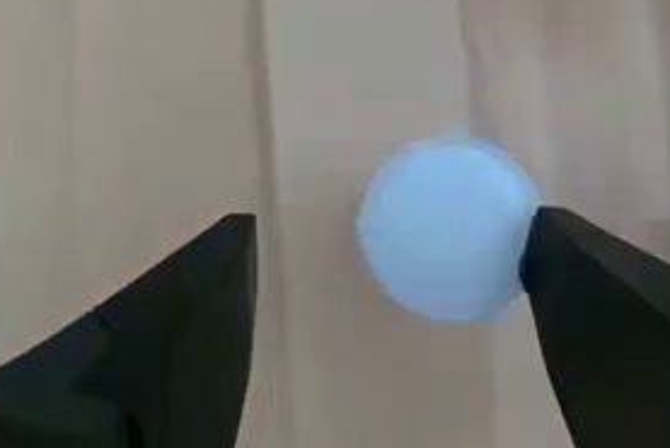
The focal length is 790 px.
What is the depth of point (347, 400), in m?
0.17
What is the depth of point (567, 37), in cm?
17.5
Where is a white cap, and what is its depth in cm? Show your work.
Pixel: (451, 202)
Edges: (426, 315), (465, 140)
Size in pixels = √((465 − 426)² + (315 − 140)²) = 179 px
Physical size ≈ 2.4 cm
Depth = focal length × physical size / size in pixels = 790 × 2.4 / 179 = 10.6 cm
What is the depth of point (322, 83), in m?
0.17
